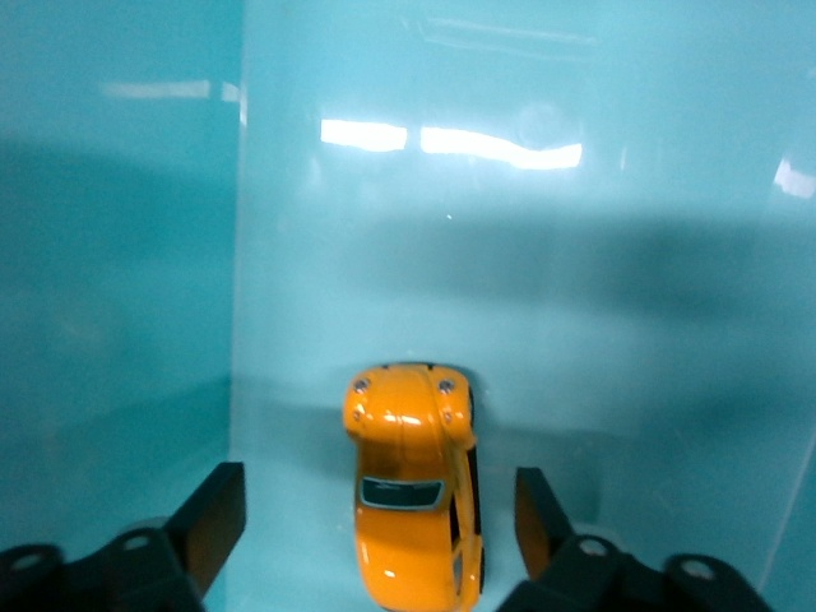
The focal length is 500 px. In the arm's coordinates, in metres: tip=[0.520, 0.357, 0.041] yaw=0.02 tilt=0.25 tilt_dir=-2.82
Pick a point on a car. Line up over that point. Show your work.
Car: pixel (413, 491)
Going straight down, the gripper lands at: (388, 484)
Gap right in the image ≈ 0.009 m
Gap up in the image ≈ -0.002 m
Image right, in the arm's axes = (cos(yaw), sin(yaw)) = (cos(0.02), sin(0.02)) = (1.000, 0.020)
Image up, in the arm's axes = (-sin(yaw), cos(yaw)) = (-0.020, 1.000)
Move = gap right × image right + gap up × image up = 0.009 × (1.000, 0.020) + (-0.002) × (-0.020, 1.000) = (0.009, -0.002) m
Goal = tip + move = (0.520, 0.357) + (0.009, -0.002) = (0.529, 0.355) m
Length of the move = √(0.009² + (-0.002)²) = 0.009 m
Lined up to begin with (within 0.02 m)? 0.009 < 0.02, so yes
